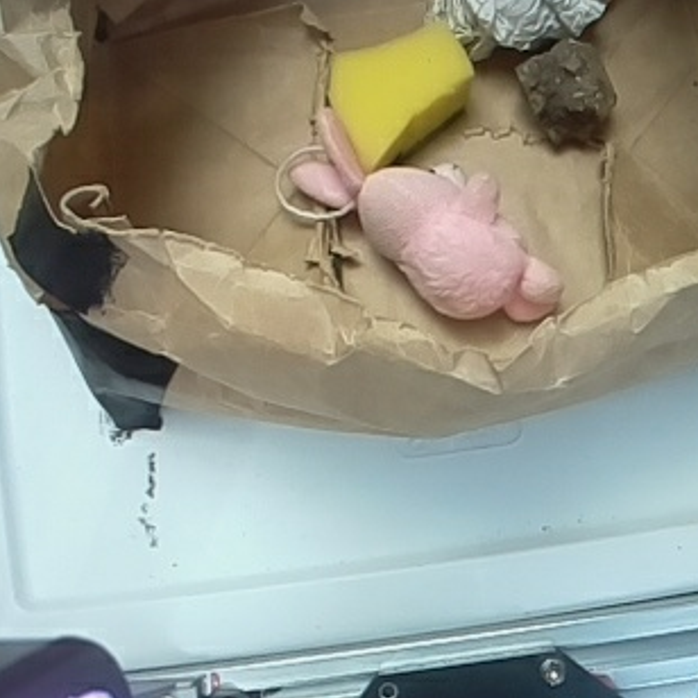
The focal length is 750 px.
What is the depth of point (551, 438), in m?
0.29
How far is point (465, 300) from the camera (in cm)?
25.5
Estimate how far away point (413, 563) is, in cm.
28.4
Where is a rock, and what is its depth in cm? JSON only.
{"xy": [567, 89], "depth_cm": 26.7}
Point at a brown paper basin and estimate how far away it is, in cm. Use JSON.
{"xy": [390, 352], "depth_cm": 16.1}
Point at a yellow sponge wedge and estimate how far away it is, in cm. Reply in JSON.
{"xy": [399, 89], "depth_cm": 26.8}
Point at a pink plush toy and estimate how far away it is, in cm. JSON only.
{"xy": [456, 241], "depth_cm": 24.9}
